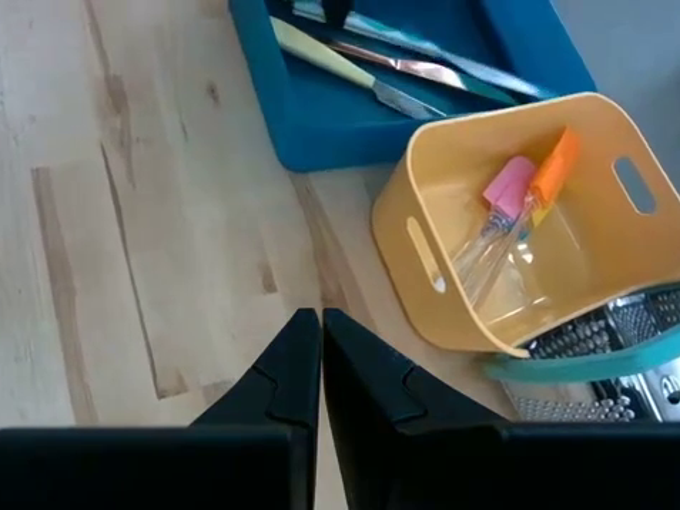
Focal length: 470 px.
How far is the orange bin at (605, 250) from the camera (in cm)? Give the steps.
Physical size ≈ 21.2 cm
Edge pixels: (392, 281), (653, 155)
Apparent size = √((653 − 392)² + (281 − 155)²) = 290 px
Depth = focal length × physical size / apparent size = 470 × 21.2 / 290 = 34.4 cm
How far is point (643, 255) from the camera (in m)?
0.339
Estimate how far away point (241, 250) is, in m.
0.303
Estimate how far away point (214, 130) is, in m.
0.327
